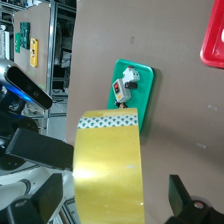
wrist-cam gripper alignment to the tape at pixel <110, 173> - left: 0 centimeters / up: 3 centimeters
